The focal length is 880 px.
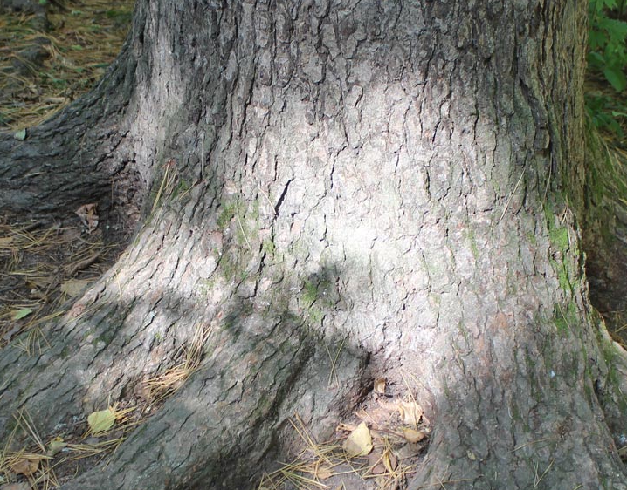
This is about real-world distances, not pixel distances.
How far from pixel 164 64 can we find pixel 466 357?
126 centimetres

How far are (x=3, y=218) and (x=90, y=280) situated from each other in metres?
0.54

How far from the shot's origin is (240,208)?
2.54 meters

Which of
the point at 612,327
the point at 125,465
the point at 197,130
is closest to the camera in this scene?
the point at 125,465

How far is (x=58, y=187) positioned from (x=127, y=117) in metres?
0.41

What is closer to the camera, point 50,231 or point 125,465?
point 125,465

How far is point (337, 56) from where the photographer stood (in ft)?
7.77

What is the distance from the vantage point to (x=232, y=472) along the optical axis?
7.60ft

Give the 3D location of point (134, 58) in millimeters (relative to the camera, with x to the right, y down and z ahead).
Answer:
(-611, -632, 3000)

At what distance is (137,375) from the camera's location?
248 centimetres

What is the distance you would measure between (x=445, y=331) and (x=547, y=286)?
318 mm

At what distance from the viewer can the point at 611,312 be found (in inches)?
125

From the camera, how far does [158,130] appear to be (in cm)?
289

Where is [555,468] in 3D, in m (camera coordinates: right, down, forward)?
(0.61, 0.57, 2.31)

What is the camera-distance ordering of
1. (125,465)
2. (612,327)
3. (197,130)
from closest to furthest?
(125,465) < (197,130) < (612,327)

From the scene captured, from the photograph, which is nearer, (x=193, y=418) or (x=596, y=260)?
(x=193, y=418)

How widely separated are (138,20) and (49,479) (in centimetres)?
152

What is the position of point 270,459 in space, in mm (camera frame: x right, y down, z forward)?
(-118, 588, 2386)

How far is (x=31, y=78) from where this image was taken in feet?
13.7

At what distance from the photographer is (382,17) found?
233 centimetres

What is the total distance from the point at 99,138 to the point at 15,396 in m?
1.10

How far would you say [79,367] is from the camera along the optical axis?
97.0 inches
